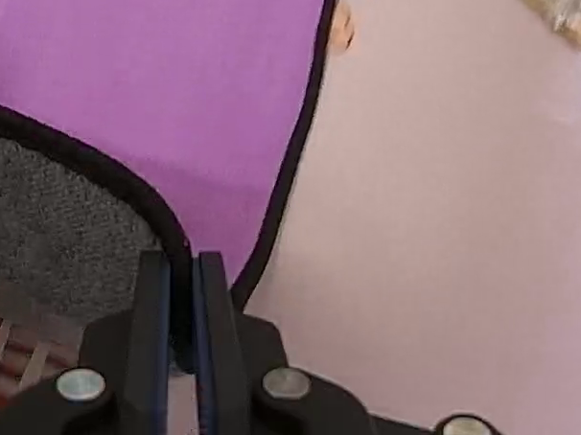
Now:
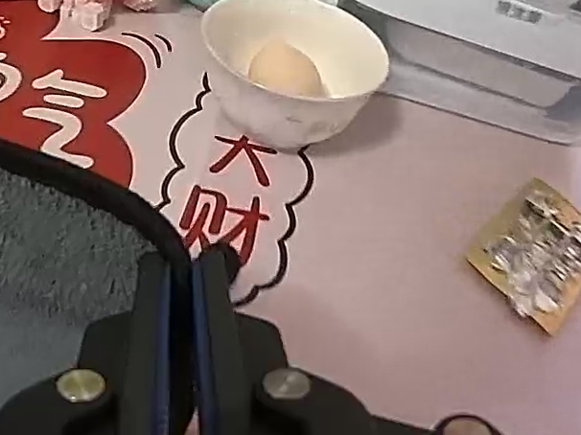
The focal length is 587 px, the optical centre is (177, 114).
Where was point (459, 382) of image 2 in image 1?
[515, 56]
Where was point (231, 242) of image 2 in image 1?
out of view
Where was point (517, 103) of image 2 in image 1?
out of view
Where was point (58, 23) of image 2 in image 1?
out of view
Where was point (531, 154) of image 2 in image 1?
out of view
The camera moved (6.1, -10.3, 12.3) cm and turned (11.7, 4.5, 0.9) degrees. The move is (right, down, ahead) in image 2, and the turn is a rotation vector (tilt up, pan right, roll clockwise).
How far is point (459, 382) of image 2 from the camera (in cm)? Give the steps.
Match in image 1: (515, 56)
Lens distortion: too large to triangulate
Depth ≈ 24.5 cm
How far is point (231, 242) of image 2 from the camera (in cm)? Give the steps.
Match in image 1: out of view, so can't triangulate
Depth ≈ 30.3 cm
